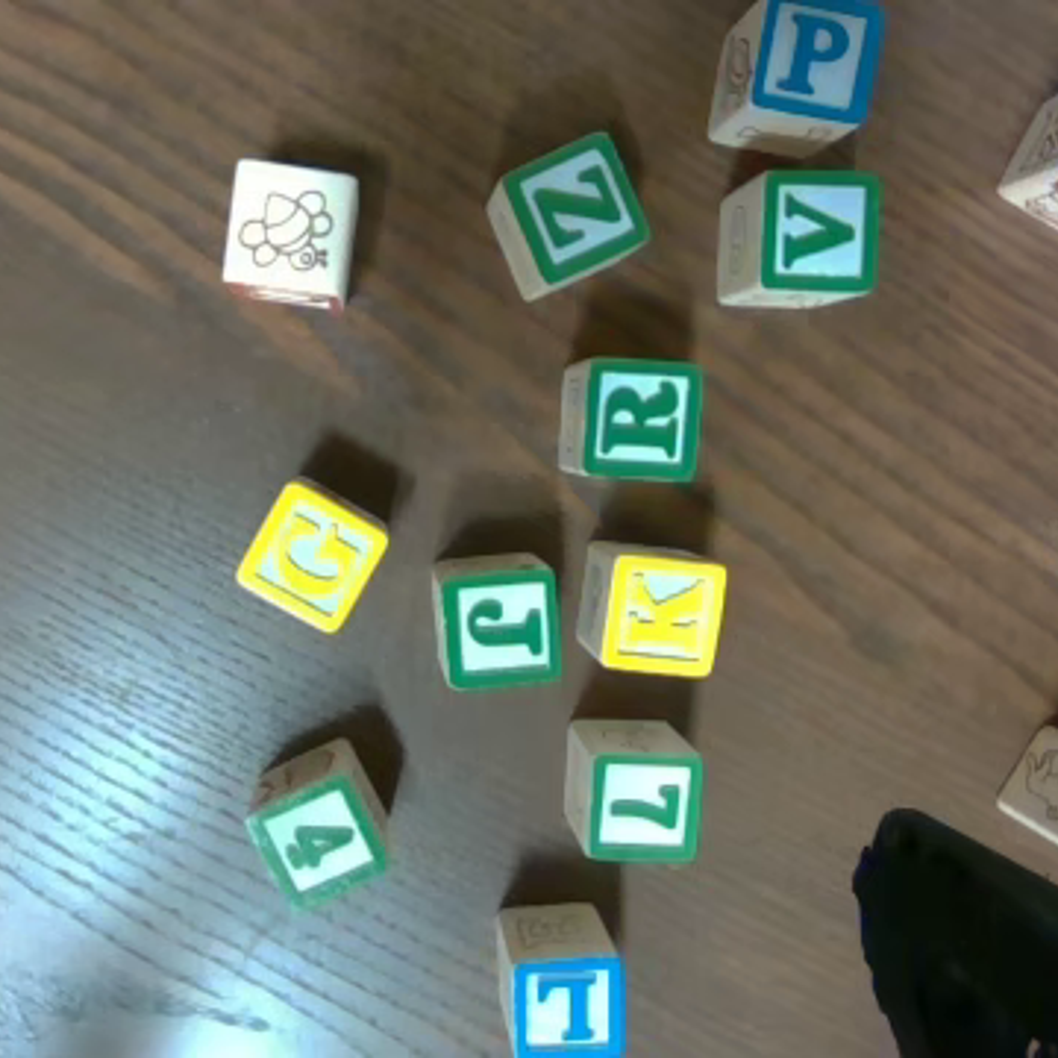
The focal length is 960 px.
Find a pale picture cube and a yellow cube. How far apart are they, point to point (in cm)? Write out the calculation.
Pale picture cube: pixel (298, 204), depth ≈ 23.6 cm
Yellow cube: pixel (315, 548), depth ≈ 24.6 cm
Offset across the image ≈ 8.5 cm
Depth offset = 24.6 - 23.6 = 1.0 cm
Total distance = sqrt(offset across the image^2 + depth offset^2) = sqrt(8.5^2 + 1.0^2) = 8.6 cm
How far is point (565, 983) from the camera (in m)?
0.26
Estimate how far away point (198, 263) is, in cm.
26.6
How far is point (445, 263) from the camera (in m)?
0.27
